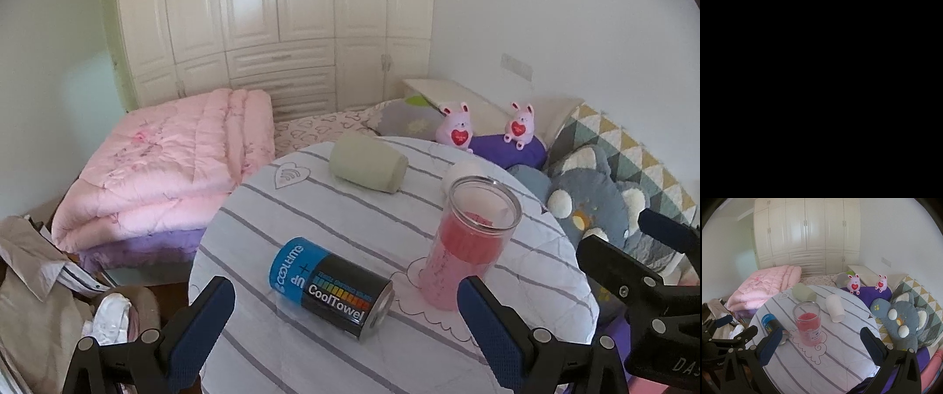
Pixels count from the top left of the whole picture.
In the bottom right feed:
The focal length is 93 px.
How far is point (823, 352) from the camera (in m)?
0.25
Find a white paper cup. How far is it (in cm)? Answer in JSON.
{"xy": [835, 309], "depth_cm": 33.1}
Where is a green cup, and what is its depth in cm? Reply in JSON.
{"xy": [804, 294], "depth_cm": 40.7}
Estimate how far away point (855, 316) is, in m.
0.36
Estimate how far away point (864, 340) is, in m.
0.09
